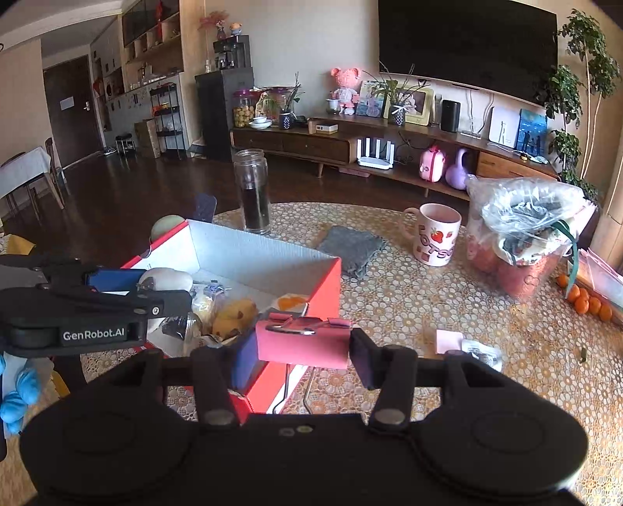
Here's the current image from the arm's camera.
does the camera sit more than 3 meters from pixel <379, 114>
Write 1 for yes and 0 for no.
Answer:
0
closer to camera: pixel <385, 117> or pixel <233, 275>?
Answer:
Pixel <233, 275> sits closer.
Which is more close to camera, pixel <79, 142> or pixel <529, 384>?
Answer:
The nearer one is pixel <529, 384>.
